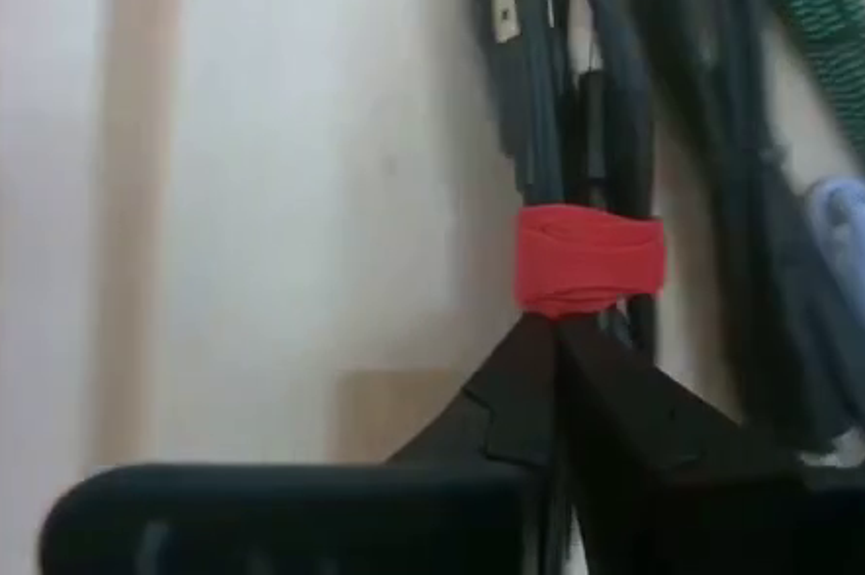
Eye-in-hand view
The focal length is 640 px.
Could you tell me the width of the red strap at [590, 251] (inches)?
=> 0.7 inches.
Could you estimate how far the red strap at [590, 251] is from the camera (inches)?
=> 4.1 inches.
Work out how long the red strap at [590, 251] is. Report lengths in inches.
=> 1.0 inches.
